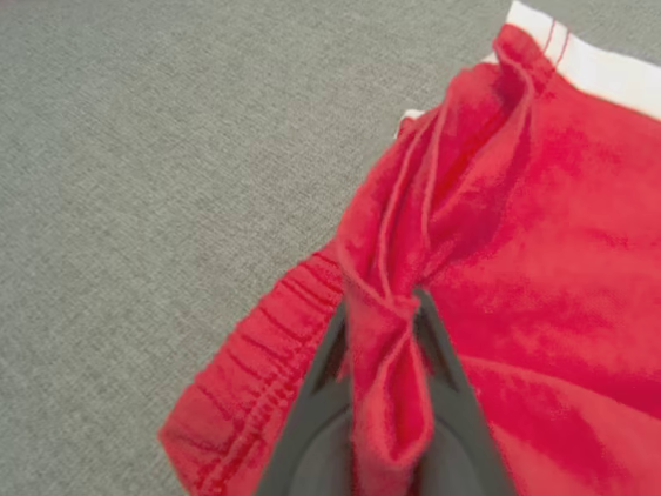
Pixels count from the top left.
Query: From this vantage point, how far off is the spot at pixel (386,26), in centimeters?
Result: 25.2 centimeters
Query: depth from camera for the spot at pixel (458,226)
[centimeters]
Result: 13.2 centimeters
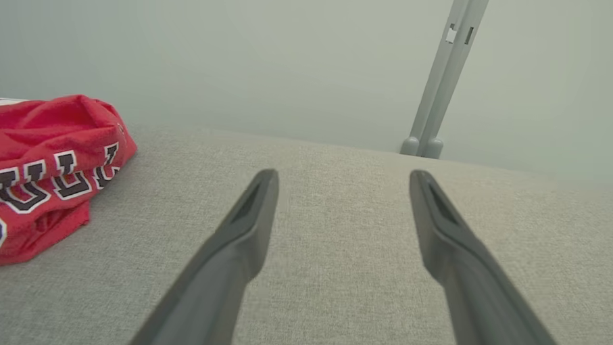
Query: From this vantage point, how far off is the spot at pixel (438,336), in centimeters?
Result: 21.7 centimeters
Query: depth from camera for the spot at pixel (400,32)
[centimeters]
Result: 58.6 centimeters
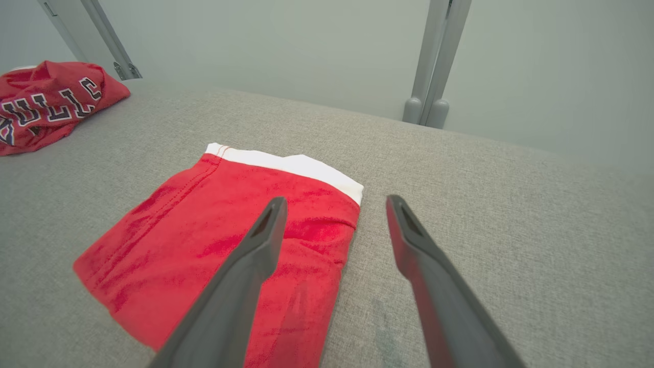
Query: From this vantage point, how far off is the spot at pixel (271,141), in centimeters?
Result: 29.3 centimeters
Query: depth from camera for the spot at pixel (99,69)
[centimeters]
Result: 35.8 centimeters
